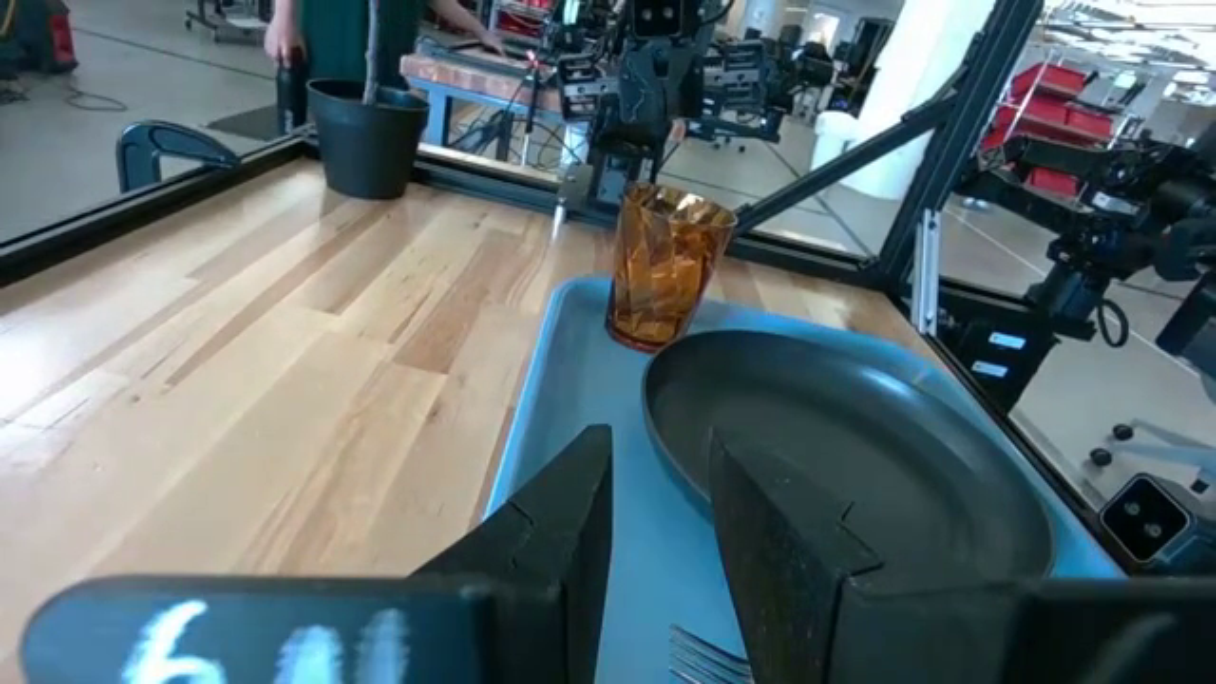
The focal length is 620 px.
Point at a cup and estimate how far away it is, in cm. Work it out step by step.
Location: (673, 227)
Edges: (622, 343), (686, 193)
Span in pixels = √((686 - 622)² + (343 - 193)²) = 163 px
True span ≈ 12.9 cm
Depth = focal length × true span / span in pixels = 620 × 12.9 / 163 = 49.1 cm
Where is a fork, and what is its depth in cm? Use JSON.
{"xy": [694, 652], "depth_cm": 26.9}
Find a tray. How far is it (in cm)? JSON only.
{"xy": [669, 591], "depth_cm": 29.7}
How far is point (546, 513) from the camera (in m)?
0.071
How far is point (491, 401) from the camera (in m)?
0.397
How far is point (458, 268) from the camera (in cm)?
55.6
